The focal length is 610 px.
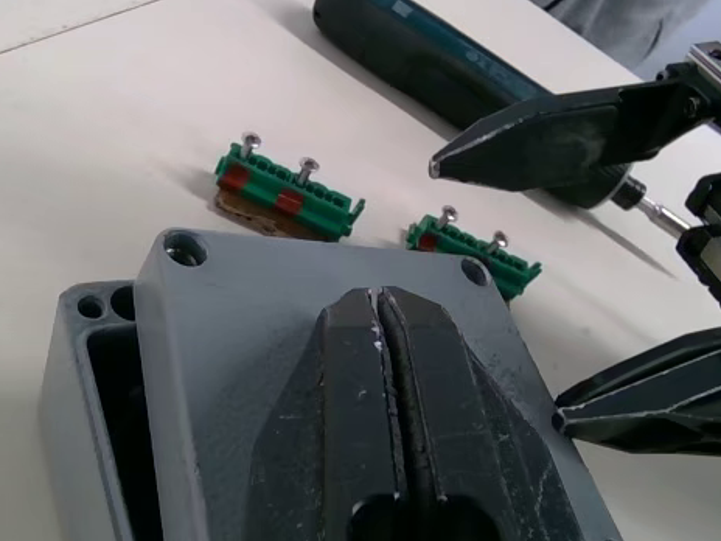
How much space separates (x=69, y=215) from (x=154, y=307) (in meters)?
0.086

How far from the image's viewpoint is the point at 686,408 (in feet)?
0.369

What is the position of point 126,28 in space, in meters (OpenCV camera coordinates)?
(-0.092, -0.095, 0.234)

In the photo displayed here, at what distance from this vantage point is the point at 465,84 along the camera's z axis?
0.296 m

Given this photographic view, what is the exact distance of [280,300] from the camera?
108 mm

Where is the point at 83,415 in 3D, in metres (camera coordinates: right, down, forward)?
(-0.048, 0.025, 0.103)

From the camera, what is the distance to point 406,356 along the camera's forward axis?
7.5 cm

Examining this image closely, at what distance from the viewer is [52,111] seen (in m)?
0.189

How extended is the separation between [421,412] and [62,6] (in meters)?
0.229

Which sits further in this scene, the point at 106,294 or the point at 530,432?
the point at 106,294

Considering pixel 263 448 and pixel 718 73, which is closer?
pixel 263 448

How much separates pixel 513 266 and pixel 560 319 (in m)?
0.039

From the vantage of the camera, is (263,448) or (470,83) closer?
(263,448)

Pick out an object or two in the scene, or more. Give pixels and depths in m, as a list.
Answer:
- box (104, 401): 0.108 m

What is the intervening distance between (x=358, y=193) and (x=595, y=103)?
0.099 m

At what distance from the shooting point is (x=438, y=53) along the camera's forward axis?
29.2 centimetres

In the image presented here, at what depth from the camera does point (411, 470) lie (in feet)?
0.203

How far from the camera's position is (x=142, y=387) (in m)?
0.106
